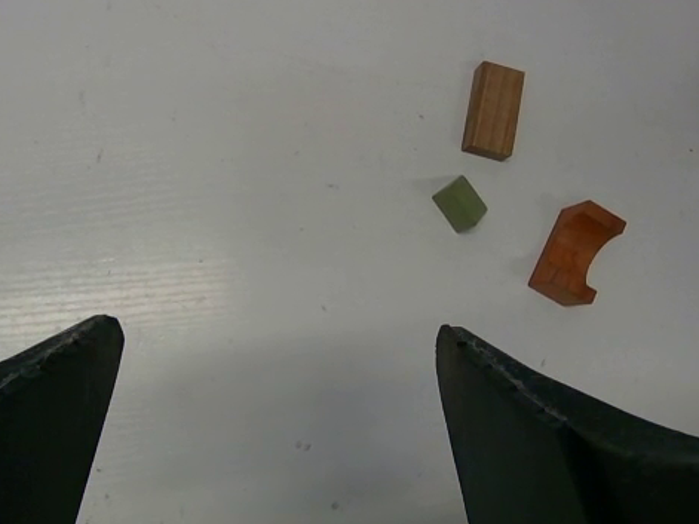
<question>Is the breadth of the small brown block at pixel (487, 131) smaller than 0.015 m?</question>
<answer>no</answer>
<question>If you measured the small brown block at pixel (487, 131) with a tape, what would you get along its longest side?</question>
<answer>Best guess, 0.06 m.</answer>
<question>The small brown block at pixel (487, 131) — depth?</question>
<answer>Roughly 0.37 m from the viewpoint.</answer>
